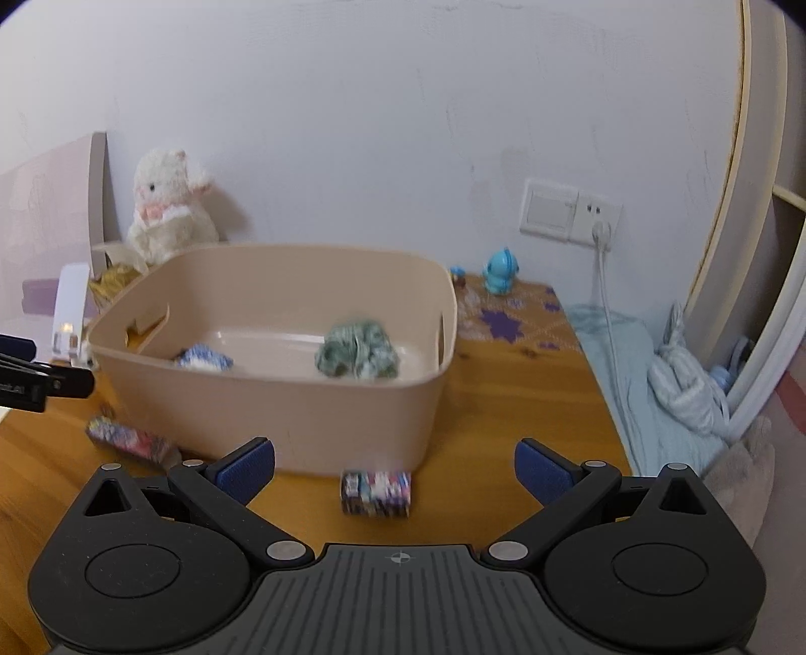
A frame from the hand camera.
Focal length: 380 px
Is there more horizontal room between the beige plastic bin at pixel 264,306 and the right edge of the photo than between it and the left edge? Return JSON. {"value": "yes"}
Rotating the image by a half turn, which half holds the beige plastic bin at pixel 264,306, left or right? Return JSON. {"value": "right"}
